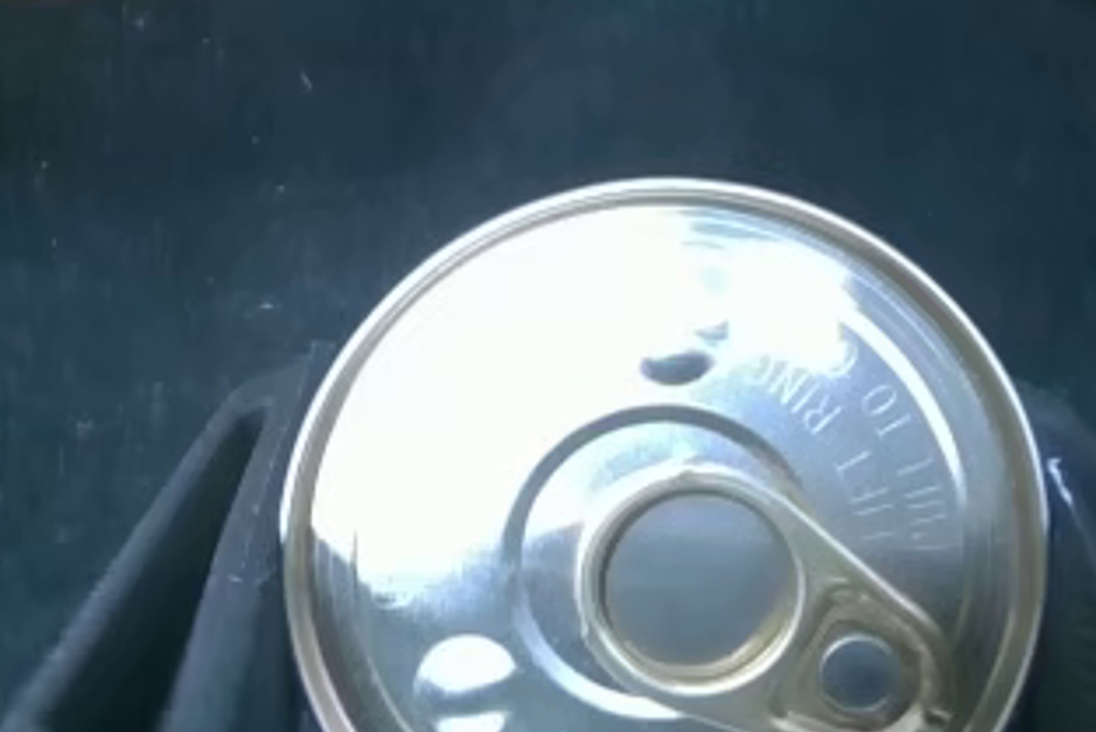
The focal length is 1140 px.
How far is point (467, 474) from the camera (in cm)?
10.3
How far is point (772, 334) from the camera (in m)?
0.10
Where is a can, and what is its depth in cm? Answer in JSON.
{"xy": [667, 558], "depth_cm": 10.1}
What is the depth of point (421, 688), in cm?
10.3
